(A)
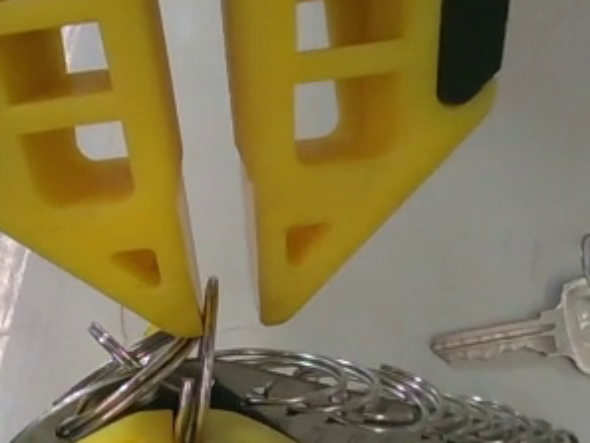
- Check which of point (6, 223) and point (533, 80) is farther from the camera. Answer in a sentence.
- Out of point (6, 223) and point (533, 80), the one further from the camera is point (533, 80).
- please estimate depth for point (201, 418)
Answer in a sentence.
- Relative to the camera, point (201, 418) sits at a depth of 8.7 centimetres.
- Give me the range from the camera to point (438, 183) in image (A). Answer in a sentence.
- In camera coordinates, point (438, 183) in image (A) has a depth of 22.1 centimetres.
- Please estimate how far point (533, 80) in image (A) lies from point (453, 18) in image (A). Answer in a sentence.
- A straight line from point (533, 80) in image (A) to point (453, 18) in image (A) would be 15.7 centimetres long.
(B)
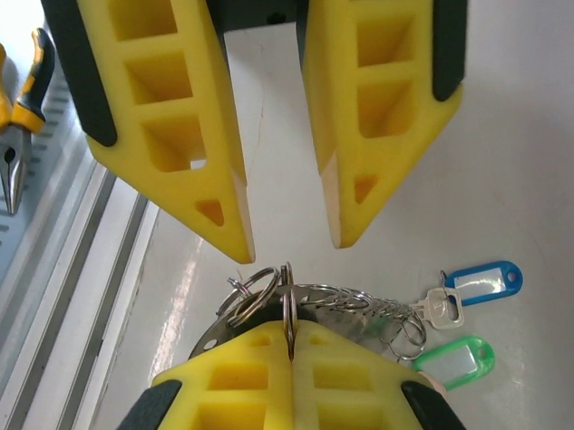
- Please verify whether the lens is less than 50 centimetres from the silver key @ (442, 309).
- Yes
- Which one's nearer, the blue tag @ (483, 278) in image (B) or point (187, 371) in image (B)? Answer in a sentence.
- Looking at the blue tag @ (483, 278) in image (B) and point (187, 371) in image (B), what sits nearer the lens is point (187, 371) in image (B).
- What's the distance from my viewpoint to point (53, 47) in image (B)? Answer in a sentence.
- The camera is separated from point (53, 47) in image (B) by 28.6 centimetres.
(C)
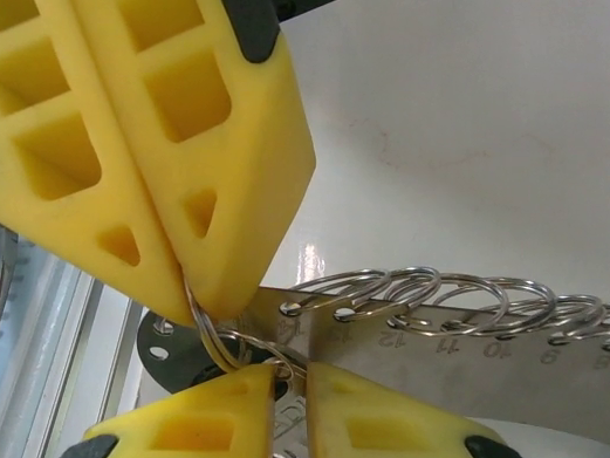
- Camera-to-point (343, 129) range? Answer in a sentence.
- The range from the camera to point (343, 129) is 22.0 centimetres.
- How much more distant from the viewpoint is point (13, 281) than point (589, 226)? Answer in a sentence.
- Relative to point (589, 226), point (13, 281) is further back by 9.6 centimetres.
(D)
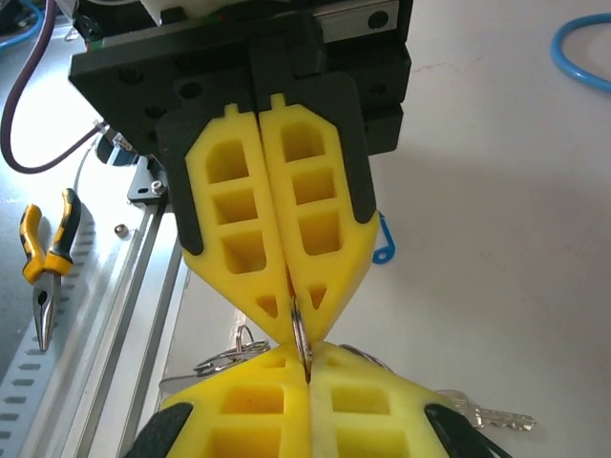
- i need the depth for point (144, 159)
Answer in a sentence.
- The camera depth at point (144, 159) is 37.6 centimetres.
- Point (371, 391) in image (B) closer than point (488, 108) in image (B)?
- Yes
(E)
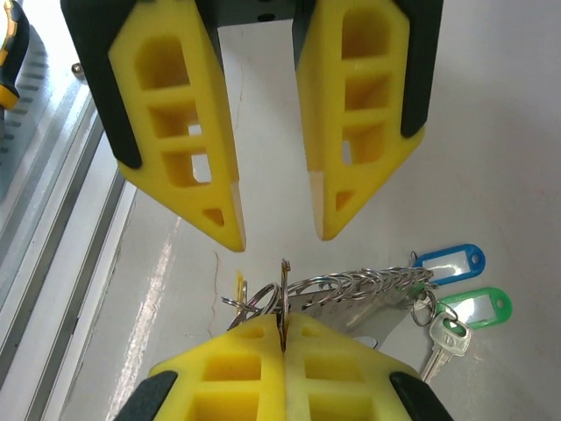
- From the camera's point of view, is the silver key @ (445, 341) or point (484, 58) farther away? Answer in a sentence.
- Depth comparison of point (484, 58) and the silver key @ (445, 341): the farther is point (484, 58).
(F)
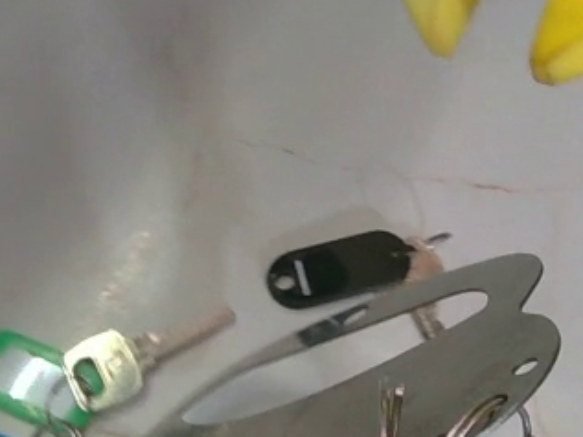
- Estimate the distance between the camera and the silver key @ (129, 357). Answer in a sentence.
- The silver key @ (129, 357) appears at a camera distance of 22.9 centimetres.
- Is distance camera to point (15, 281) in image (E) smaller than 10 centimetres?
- No
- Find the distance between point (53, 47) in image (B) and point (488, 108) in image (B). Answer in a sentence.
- Taking depth into account, point (53, 47) in image (B) and point (488, 108) in image (B) are 34.5 centimetres apart.
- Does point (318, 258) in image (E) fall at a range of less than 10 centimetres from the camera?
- No
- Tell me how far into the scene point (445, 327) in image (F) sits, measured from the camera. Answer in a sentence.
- Point (445, 327) in image (F) is at a depth of 22.7 centimetres.
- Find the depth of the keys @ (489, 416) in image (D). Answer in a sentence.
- The range from the camera to the keys @ (489, 416) in image (D) is 20.9 centimetres.
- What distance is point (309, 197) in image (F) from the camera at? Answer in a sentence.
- The picture puts point (309, 197) in image (F) at a depth of 26.3 centimetres.
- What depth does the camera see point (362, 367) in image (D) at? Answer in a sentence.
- The estimated depth of point (362, 367) in image (D) from the camera is 7.7 centimetres.
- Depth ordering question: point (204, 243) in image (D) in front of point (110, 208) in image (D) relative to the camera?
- Yes
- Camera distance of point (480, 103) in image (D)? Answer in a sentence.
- From the lens, point (480, 103) in image (D) is about 34.9 centimetres away.
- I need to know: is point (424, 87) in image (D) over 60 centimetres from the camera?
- No
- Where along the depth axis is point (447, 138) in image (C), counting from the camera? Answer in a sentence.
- The estimated depth of point (447, 138) in image (C) from the camera is 19.8 centimetres.
